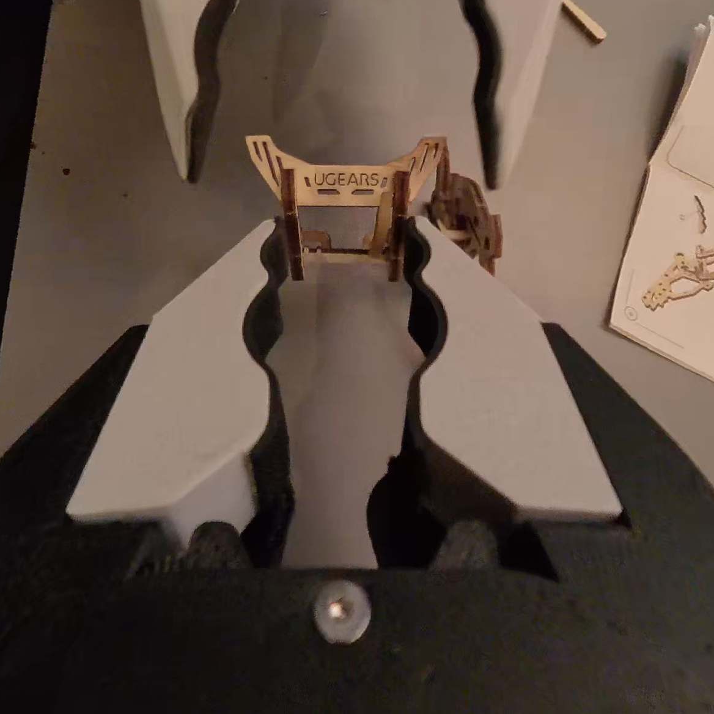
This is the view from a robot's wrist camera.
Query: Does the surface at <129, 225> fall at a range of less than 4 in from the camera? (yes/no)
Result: no
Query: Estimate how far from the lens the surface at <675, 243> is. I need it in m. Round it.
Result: It's roughly 0.22 m from the lens.
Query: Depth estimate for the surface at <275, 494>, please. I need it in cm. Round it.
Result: 18 cm from the camera.
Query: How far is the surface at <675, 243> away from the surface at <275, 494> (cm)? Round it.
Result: Around 20 cm.
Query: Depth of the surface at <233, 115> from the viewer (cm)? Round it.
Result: Its depth is about 19 cm.
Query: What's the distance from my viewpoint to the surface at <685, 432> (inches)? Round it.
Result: I'd say 8 in.
